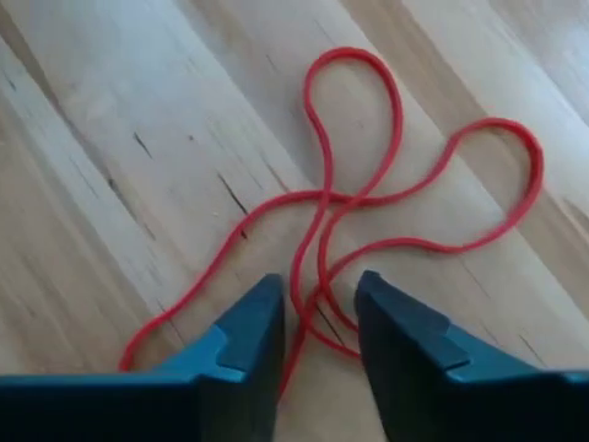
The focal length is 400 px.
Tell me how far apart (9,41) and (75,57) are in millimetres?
17

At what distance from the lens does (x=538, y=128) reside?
125 mm

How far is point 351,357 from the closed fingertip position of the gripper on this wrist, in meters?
0.019

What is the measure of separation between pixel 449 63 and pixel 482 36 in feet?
0.051

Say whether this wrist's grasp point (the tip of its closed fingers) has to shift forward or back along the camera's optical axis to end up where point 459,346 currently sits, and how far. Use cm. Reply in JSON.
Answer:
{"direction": "back", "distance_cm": 4.3}

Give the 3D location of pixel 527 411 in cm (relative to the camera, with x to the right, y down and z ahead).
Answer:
(2.4, 2.0, 4.2)

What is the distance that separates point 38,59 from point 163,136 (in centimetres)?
3.9

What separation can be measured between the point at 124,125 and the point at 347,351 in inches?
3.33

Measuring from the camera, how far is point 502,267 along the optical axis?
11.6 centimetres

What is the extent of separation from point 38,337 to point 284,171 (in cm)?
7.4

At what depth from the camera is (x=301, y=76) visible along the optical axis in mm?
115

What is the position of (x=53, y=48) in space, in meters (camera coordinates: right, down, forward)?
(-0.065, -0.046, 0.105)

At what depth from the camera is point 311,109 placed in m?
0.113

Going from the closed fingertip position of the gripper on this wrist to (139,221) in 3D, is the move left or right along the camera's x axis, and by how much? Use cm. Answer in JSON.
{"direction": "left", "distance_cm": 4.9}

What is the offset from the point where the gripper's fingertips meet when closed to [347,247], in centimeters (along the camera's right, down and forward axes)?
(0.6, -1.1, 0.1)

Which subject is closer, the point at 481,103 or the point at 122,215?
the point at 122,215

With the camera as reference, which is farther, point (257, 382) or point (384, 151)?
point (384, 151)

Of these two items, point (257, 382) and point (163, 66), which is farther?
point (163, 66)

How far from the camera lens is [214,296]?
10.3 cm

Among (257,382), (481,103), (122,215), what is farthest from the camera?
(481,103)

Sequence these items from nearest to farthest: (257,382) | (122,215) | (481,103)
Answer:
(257,382), (122,215), (481,103)

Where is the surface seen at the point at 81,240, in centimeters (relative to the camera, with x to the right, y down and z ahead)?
(-5.4, 0.5, 10.0)

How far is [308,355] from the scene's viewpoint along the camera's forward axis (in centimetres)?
10.5

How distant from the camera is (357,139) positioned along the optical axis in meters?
0.115

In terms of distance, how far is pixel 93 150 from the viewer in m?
0.103

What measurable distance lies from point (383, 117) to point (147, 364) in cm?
9.3

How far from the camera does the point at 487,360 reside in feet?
0.204
